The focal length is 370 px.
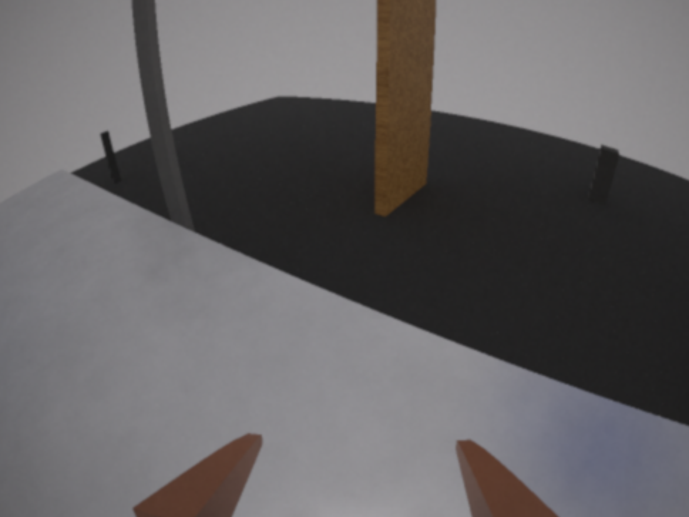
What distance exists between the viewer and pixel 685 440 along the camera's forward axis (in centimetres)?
15.9

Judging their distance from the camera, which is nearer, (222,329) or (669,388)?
(222,329)

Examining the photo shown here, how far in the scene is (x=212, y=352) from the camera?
27.3cm

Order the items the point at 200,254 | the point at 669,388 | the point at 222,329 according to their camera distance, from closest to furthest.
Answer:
the point at 222,329
the point at 200,254
the point at 669,388

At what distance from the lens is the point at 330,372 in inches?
10.02

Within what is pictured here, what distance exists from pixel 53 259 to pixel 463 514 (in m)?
0.554

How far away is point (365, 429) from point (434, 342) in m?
0.093

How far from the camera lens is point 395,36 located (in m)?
1.459

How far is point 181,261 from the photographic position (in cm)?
38.2

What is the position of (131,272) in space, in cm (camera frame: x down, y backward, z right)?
(1.5, -36.9, -24.3)

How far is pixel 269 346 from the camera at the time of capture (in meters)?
0.277

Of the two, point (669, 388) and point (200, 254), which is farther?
point (669, 388)

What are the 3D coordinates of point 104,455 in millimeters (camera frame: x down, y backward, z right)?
(133, -191, -171)

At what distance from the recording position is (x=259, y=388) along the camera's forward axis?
0.802 feet

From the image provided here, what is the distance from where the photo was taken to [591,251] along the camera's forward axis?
63.84 inches

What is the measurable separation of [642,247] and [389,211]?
1.548 meters

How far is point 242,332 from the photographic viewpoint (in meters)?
0.291

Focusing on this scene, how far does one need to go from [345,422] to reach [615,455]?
0.614ft

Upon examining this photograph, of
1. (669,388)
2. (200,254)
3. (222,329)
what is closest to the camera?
(222,329)

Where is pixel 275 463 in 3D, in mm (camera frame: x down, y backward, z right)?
(124, -196, -44)

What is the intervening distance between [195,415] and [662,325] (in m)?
1.747

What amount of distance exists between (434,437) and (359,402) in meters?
0.056
